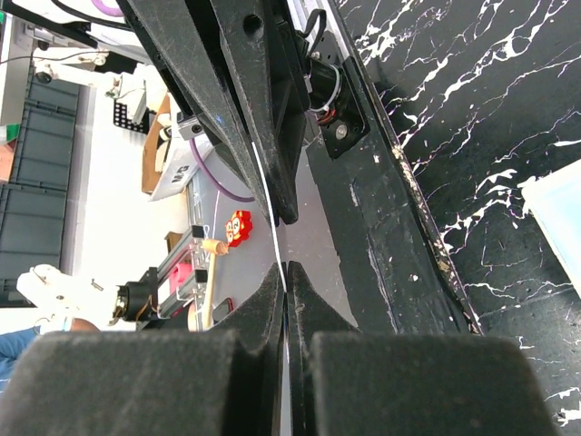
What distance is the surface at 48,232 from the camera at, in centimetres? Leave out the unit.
203.5

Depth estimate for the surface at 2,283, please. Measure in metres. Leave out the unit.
1.828

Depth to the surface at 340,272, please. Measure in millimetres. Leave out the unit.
447

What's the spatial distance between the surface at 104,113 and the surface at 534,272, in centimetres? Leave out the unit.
290.7

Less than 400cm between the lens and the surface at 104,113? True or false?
True

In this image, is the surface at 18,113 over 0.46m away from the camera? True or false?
True

